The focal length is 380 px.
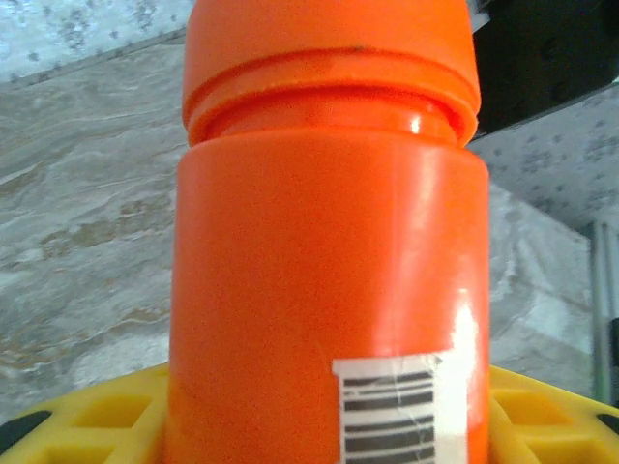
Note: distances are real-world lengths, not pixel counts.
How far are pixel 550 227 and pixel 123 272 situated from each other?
22.70 inches

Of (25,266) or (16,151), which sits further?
(16,151)

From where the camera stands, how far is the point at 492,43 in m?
0.146

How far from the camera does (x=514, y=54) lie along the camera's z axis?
0.139 m

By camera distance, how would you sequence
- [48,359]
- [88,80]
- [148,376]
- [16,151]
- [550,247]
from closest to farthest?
[148,376], [48,359], [16,151], [88,80], [550,247]

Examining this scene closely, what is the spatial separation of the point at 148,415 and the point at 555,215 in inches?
29.20

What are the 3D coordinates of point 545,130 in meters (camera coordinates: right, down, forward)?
(0.359, -0.158, 0.585)

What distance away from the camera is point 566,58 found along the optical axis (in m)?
0.123

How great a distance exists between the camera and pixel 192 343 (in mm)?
52

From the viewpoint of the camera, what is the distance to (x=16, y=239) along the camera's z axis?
0.315 meters

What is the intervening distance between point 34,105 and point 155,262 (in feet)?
0.813

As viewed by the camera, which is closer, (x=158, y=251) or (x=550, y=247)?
(x=158, y=251)

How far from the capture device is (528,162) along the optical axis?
2.046 feet

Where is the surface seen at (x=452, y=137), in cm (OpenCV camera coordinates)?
(2.2, -1.5, 6.1)

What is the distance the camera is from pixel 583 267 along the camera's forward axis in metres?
0.530

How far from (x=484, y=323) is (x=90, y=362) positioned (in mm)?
300

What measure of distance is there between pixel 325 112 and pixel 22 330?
321mm

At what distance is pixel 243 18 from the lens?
0.053 meters

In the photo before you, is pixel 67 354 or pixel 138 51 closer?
pixel 67 354

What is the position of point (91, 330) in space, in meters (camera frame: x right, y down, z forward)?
(-0.171, 0.075, 0.288)

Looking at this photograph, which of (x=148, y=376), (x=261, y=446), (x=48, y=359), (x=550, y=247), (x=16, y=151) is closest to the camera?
(x=261, y=446)

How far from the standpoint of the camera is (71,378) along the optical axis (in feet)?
0.866
